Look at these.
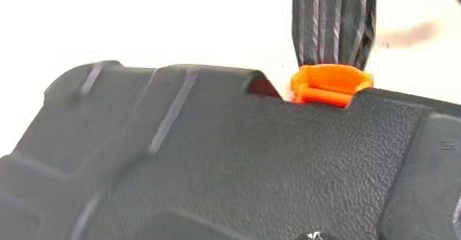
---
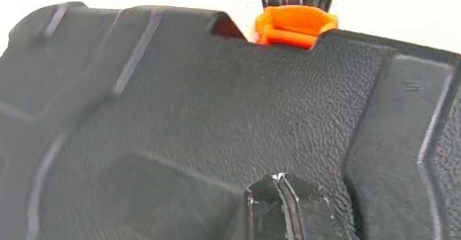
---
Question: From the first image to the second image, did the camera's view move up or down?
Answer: down

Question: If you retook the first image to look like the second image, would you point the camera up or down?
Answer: down

